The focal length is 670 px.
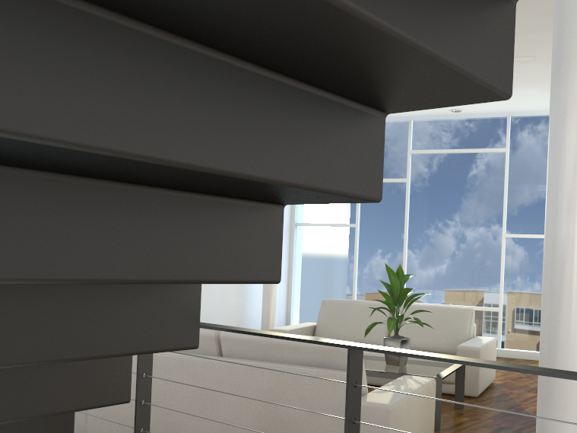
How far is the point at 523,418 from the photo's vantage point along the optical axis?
12.6ft

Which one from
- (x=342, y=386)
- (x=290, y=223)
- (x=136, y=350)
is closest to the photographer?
(x=136, y=350)

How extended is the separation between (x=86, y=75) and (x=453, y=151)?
21.2ft

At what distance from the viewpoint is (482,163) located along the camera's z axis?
6.84 m

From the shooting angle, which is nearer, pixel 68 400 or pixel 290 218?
pixel 68 400

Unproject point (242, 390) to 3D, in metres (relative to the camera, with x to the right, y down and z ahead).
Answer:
(-0.19, 0.71, 2.75)

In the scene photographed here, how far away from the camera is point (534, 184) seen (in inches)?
260

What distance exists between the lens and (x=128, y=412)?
9.78ft

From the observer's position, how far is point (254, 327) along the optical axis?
6828 mm

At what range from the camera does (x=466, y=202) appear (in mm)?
6872

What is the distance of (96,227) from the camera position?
1.08 m

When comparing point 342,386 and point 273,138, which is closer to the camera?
point 273,138

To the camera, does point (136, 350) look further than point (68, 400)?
No

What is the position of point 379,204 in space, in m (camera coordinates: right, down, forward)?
(0.98, -0.13, 7.25)

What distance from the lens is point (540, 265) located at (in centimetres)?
652

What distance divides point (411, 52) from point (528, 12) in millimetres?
3506

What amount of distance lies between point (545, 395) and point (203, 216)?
40.9 inches

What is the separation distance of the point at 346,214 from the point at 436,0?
6505 millimetres

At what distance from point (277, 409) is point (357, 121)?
1.76 m

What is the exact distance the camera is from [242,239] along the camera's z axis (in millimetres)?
1329

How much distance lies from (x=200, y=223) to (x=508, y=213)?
234 inches

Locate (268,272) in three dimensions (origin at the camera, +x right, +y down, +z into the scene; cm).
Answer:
(-4, 12, 139)

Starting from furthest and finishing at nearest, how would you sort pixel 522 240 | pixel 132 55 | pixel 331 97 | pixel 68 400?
pixel 522 240, pixel 68 400, pixel 331 97, pixel 132 55
